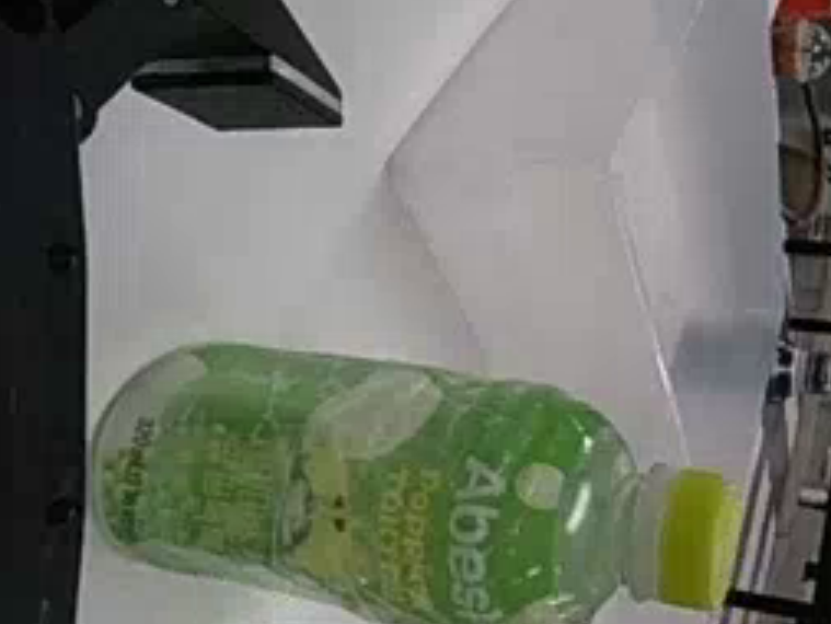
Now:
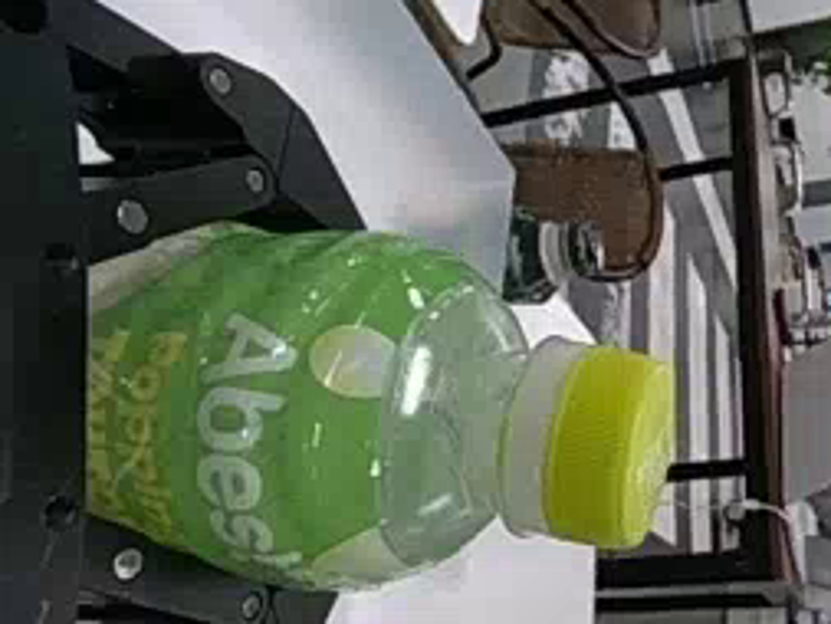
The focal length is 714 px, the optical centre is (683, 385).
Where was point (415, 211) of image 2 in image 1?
[715, 316]
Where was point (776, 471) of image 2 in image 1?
out of view
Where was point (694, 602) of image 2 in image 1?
out of view
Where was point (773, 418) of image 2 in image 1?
out of view
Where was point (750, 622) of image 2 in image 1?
out of view
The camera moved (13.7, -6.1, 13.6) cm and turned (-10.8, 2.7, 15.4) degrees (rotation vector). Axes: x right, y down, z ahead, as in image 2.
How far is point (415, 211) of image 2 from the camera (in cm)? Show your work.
Same point in image 1: (715, 316)
Lens distortion: small
With the camera's turn undone = (715, 316) rotated by (10.8, -2.7, -15.4) degrees = (644, 176)
Disparity in x = 644 - 415 = 229 px
Pixels from centre = 644 - 683 = -39 px
Depth = (focal length * move right - pixels from centre * move ahead) / disparity = (714 * 13.7 - (-39) * 13.6) / 229 = (9781.8 - (-530.4)) / 229 = 10312.2 / 229 = 45.0 cm
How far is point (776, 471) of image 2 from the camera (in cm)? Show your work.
Same point in image 1: out of view, so can't triangulate
Depth by eye ~ 124.7 cm
